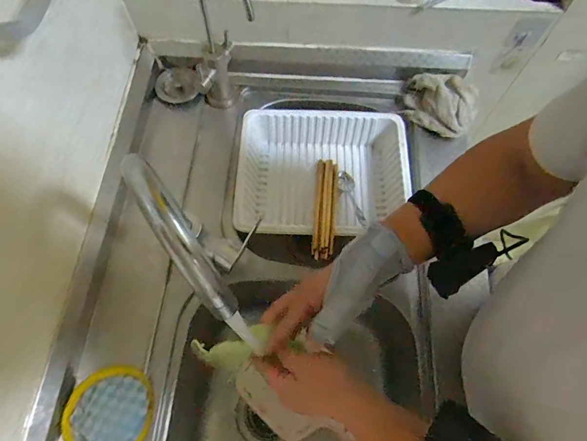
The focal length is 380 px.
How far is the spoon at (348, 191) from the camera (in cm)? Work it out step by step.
Opposite edges: (342, 170), (363, 228)
Physical size across the view: about 11.0 cm
Size in pixels = sqrt((363 - 342)^2 + (228 - 170)^2) = 62 px
Depth = focal length * physical size / size in pixels = 380 * 11.0 / 62 = 67.4 cm
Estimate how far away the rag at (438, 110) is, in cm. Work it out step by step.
Opposite edges: (400, 97), (478, 97)
Physical size across the view: about 14.2 cm
Size in pixels = 478 - 400 = 78 px
Depth = focal length * physical size / size in pixels = 380 * 14.2 / 78 = 69.2 cm
